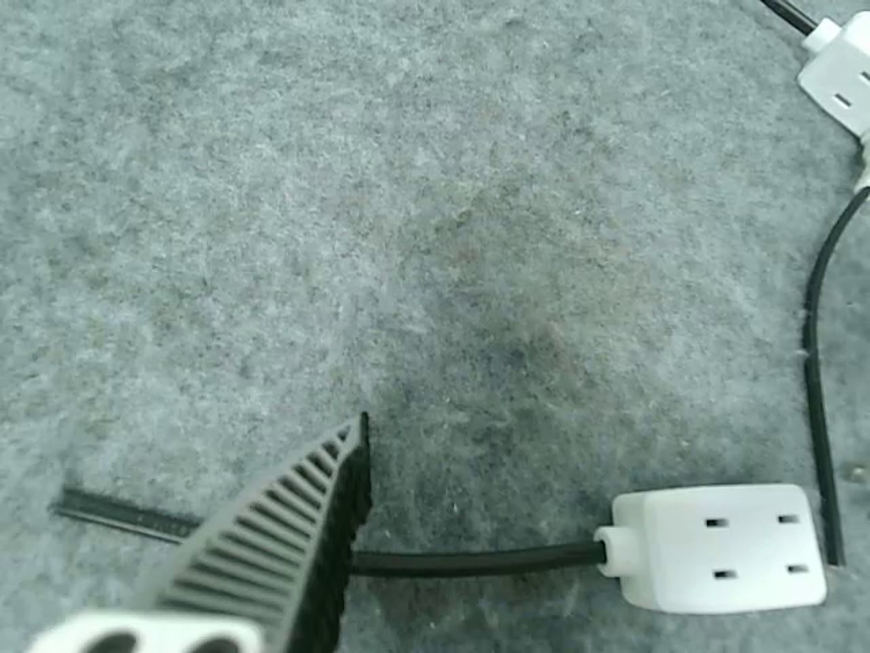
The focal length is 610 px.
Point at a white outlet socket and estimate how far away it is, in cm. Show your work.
Pixel: (714, 547)
Edge pixels: (607, 558), (817, 542)
Span in the image = sqrt((817 - 607)**2 + (558 - 542)**2) = 211 px
Actual span ~ 5.6 cm
Distance from the camera = focal length * actual span / span in the image = 610 * 5.6 / 211 = 16.2 cm
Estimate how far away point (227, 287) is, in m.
0.160
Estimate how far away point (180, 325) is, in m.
0.154
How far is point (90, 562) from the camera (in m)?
0.134
